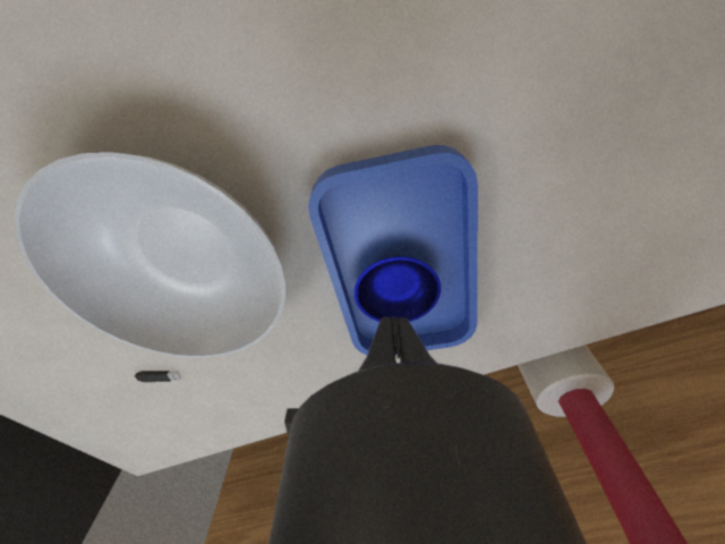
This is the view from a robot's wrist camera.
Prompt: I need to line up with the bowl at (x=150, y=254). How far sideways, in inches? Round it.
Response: Left: 8 in

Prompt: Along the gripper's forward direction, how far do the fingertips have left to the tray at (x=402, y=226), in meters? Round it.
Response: ~0.13 m

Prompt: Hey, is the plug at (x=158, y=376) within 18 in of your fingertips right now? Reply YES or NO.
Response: YES

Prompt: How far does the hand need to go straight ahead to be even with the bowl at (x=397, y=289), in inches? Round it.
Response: ~5 in

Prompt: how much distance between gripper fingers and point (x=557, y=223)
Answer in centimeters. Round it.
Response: ~20 cm

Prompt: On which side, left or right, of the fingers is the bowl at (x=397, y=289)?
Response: Right

